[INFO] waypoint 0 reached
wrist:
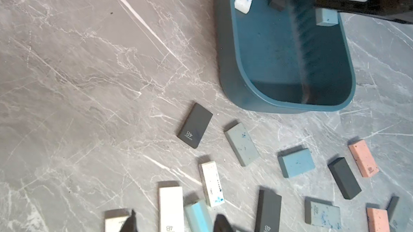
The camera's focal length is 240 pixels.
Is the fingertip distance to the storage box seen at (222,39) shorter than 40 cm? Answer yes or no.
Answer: yes
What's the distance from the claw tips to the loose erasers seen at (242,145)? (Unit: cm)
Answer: around 20.4 cm
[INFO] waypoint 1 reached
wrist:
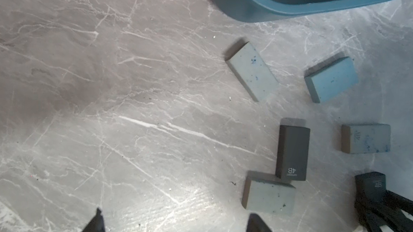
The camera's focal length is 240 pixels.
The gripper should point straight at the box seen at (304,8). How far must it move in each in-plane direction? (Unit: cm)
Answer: right: 7.9 cm, up: 6.6 cm
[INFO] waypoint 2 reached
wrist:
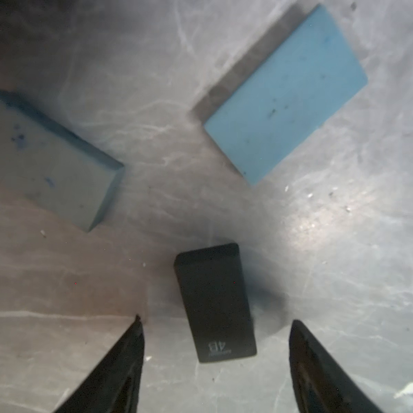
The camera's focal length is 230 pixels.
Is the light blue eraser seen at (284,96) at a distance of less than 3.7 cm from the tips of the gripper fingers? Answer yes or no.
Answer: no
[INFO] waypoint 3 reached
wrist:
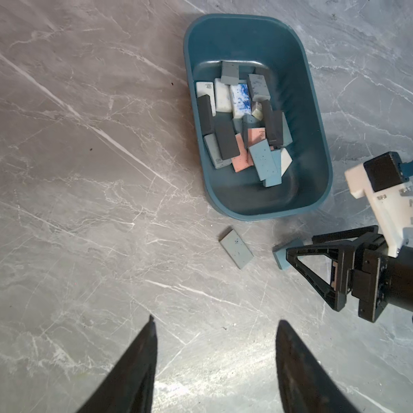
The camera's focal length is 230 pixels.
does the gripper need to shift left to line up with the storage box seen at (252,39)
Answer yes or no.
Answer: no
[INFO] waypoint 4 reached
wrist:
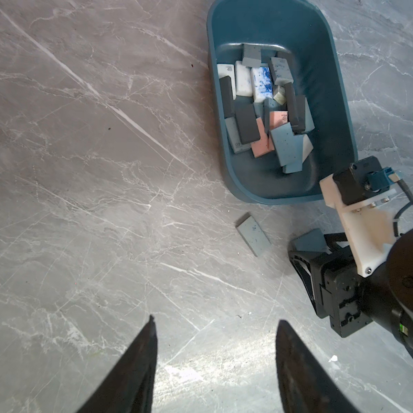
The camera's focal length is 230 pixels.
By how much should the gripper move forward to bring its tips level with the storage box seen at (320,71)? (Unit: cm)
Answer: around 29.3 cm
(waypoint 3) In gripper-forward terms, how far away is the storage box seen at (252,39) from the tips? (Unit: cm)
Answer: around 32.6 cm
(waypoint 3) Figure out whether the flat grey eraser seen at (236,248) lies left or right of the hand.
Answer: right
